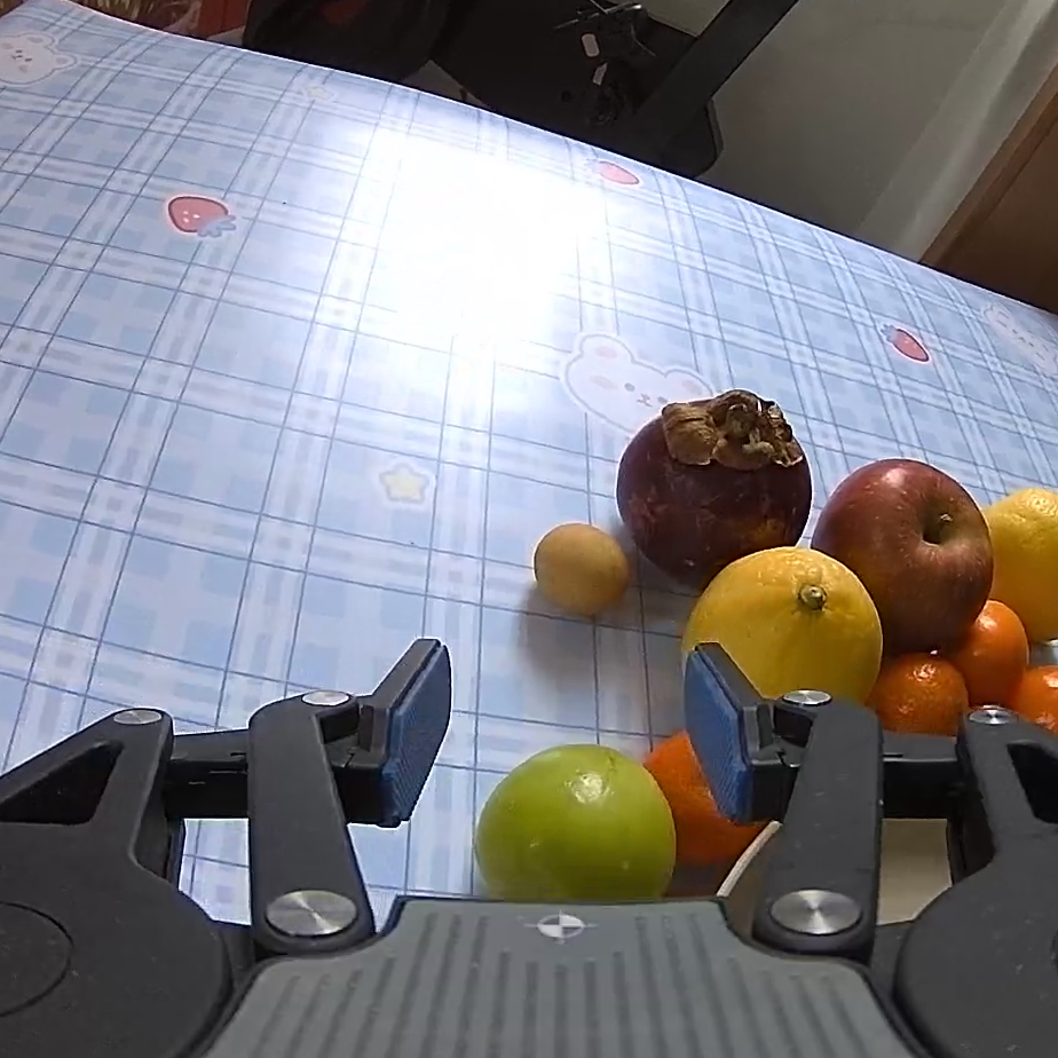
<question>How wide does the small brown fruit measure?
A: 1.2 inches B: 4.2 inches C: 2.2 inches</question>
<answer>A</answer>
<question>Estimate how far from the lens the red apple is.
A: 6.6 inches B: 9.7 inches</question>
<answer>B</answer>
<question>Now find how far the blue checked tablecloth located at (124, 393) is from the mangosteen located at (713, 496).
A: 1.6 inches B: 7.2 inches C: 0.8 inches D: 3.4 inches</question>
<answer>B</answer>
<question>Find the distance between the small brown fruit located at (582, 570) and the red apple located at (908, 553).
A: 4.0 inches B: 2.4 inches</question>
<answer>A</answer>
